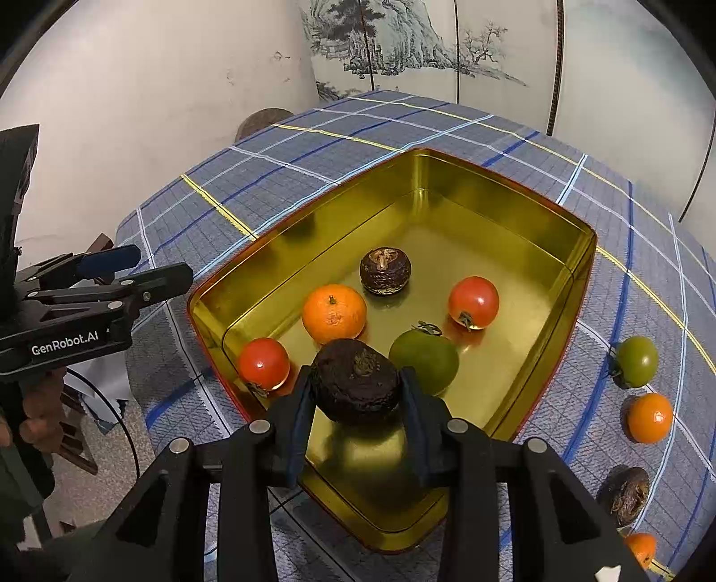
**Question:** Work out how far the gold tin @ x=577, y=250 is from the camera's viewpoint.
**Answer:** 16.1 centimetres

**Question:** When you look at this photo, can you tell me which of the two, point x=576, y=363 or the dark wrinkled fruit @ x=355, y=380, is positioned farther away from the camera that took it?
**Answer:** point x=576, y=363

